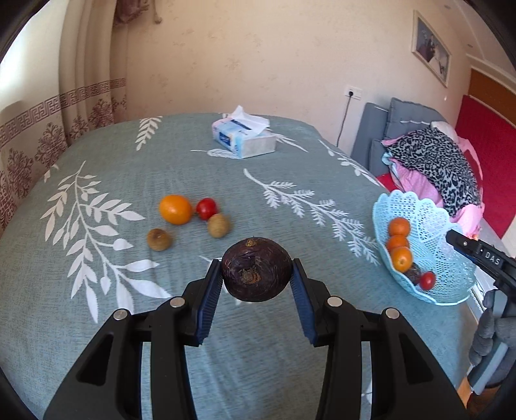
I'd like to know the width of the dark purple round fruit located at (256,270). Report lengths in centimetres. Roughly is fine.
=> 4 centimetres
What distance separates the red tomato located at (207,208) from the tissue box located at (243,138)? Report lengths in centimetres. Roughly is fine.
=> 19 centimetres
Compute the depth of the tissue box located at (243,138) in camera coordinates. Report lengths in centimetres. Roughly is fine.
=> 36 centimetres
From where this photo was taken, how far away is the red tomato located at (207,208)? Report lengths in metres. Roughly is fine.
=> 0.24 metres
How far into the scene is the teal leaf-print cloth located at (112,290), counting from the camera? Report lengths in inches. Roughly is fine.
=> 6 inches
